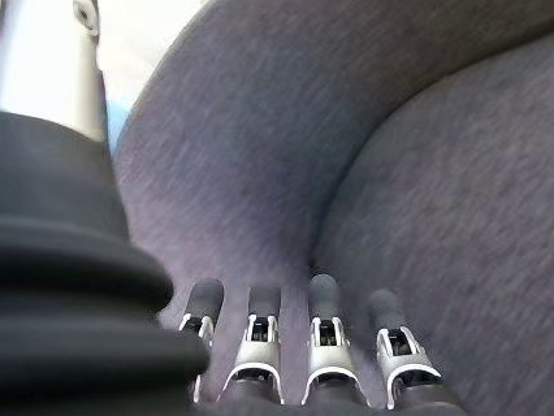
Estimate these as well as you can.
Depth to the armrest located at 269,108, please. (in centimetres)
It's roughly 64.0 centimetres from the lens.
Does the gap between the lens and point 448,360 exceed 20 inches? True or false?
False.
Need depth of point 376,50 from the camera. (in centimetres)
Somewhere near 61.8 centimetres.
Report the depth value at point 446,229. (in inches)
15.7 inches or so.
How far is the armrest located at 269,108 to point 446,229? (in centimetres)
Roughly 35.6 centimetres.
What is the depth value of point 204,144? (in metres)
I'd say 0.605 metres.
